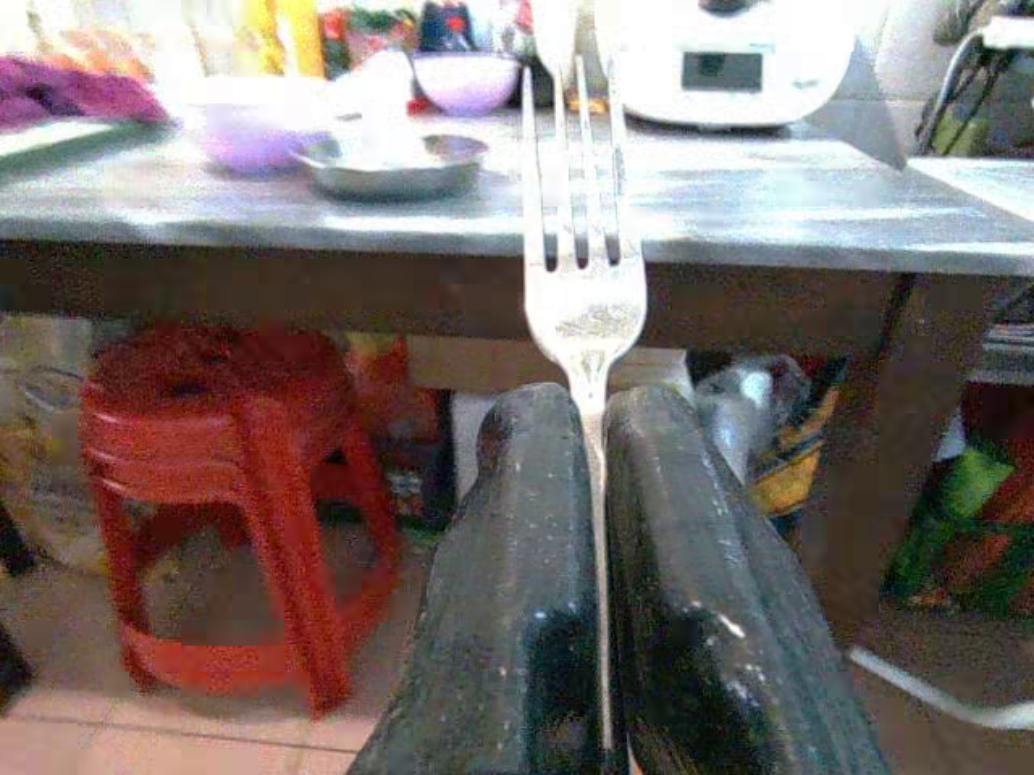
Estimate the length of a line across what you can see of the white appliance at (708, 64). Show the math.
True size ≈ 25.0 cm
Opposite edges: (621, 64), (847, 64)
Size in pixels = 847 - 621 = 226 px
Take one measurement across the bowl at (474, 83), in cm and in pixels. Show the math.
True size ≈ 12.8 cm
Opposite edges: (419, 83), (516, 83)
Size in pixels = 516 - 419 = 97 px
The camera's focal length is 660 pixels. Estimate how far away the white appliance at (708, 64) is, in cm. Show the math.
Depth = focal length * true size / size in pixels = 660 * 25.0 / 226 = 73.0 cm
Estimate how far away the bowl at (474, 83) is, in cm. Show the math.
Depth = focal length * true size / size in pixels = 660 * 12.8 / 97 = 87.1 cm
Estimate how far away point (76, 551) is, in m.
1.066
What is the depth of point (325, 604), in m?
0.834
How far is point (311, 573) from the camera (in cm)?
80.6
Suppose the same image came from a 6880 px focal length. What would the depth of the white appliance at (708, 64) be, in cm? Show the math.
Depth = focal length * true size / size in pixels = 6880 * 25.0 / 226 = 761.1 cm
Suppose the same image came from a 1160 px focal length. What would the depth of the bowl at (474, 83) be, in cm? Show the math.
Depth = focal length * true size / size in pixels = 1160 * 12.8 / 97 = 153.1 cm
